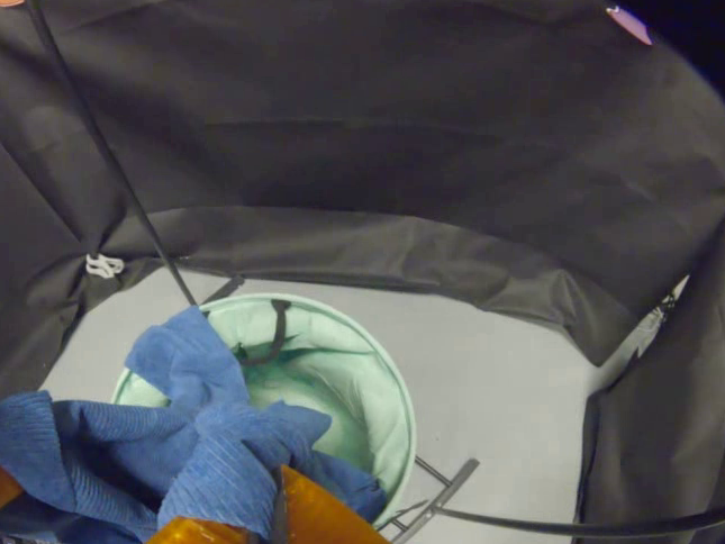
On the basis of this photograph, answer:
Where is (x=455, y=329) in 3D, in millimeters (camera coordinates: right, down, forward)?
(277, 177, 1013)

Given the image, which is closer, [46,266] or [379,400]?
[379,400]

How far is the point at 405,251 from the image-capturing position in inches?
38.80

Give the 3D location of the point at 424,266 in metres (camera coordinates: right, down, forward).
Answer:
(0.175, -0.020, 1.005)

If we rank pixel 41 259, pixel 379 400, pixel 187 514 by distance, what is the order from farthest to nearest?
pixel 41 259 → pixel 379 400 → pixel 187 514

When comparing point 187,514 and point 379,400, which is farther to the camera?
point 379,400

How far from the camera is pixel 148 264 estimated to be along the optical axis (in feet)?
3.422

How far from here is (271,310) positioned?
0.466 meters

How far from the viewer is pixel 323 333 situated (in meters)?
0.458

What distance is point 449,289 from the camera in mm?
1037

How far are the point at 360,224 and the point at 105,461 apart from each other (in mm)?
863

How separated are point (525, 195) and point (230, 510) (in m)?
0.881

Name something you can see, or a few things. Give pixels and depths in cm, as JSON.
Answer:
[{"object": "garment", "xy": [126, 453], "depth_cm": 15.3}, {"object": "hamper", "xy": [379, 391], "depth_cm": 41.5}]

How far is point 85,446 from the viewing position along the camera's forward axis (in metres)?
0.132

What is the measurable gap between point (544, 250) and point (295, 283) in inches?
29.43

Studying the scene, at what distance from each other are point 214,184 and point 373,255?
1.540ft

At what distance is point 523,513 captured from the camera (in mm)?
656

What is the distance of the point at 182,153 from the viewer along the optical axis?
0.730 meters
